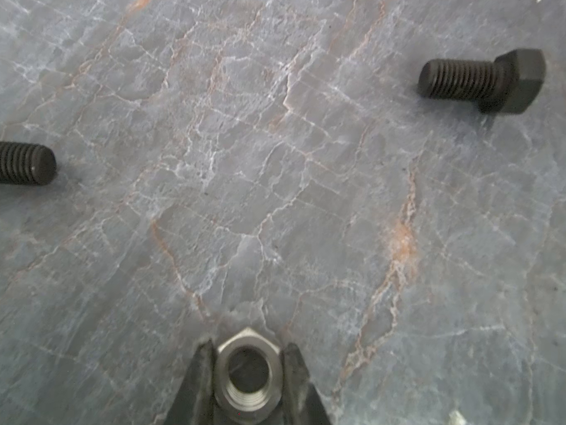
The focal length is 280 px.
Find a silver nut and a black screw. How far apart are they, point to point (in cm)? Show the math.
Silver nut: pixel (248, 407), depth ≈ 9.1 cm
Black screw: pixel (503, 82), depth ≈ 11.4 cm
Gap in the image plane ≈ 15.1 cm
Depth gap = 11.4 - 9.1 = 2.3 cm
Total distance = sqrt(gap in the image plane^2 + depth gap^2) = sqrt(15.1^2 + 2.3^2) = 15.3 cm
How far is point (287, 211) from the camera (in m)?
0.116
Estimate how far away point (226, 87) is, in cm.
13.2
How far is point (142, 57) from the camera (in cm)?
13.6
